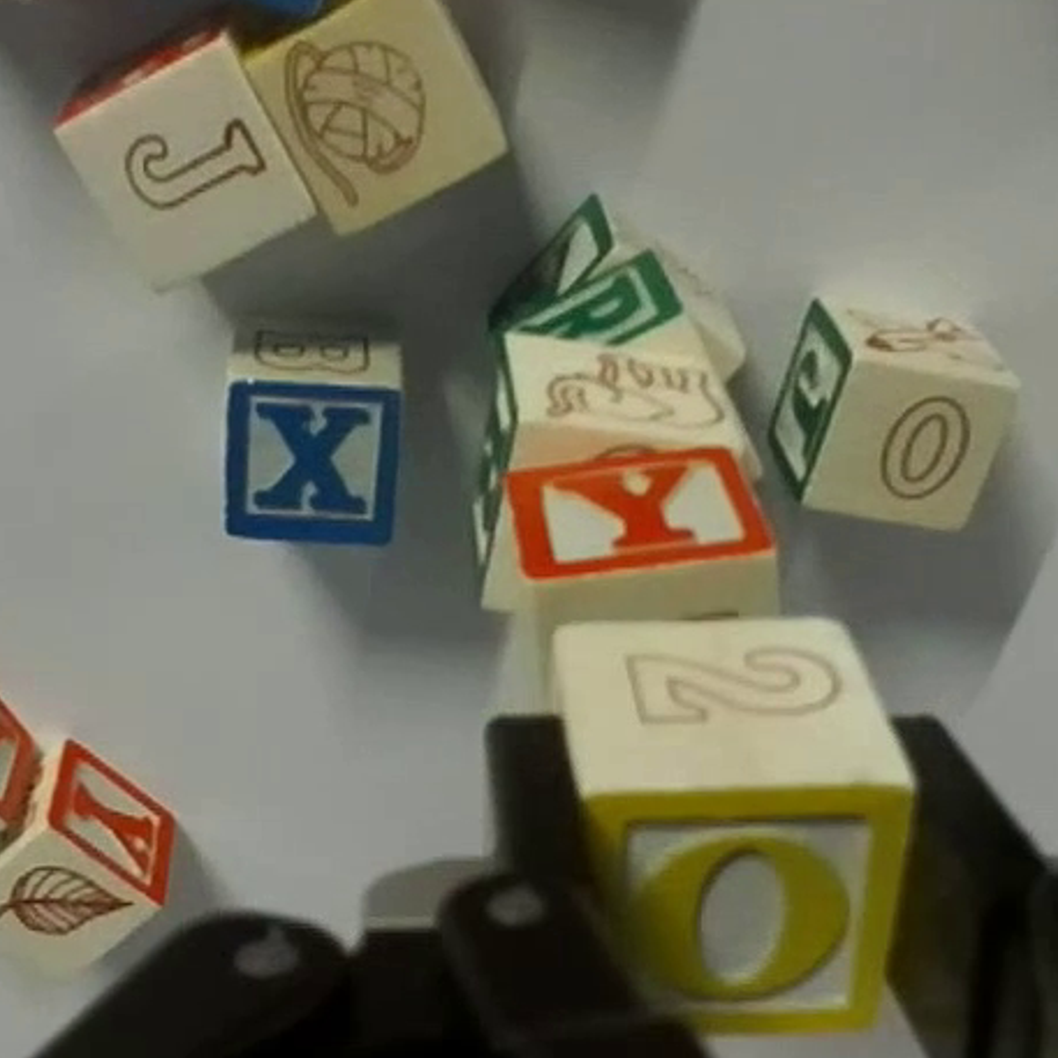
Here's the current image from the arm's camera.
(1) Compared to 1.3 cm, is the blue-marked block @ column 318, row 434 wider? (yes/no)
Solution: yes
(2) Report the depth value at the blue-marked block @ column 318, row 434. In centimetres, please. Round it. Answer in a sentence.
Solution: Seen from the camera, the blue-marked block @ column 318, row 434 lies at a depth of 28 cm.
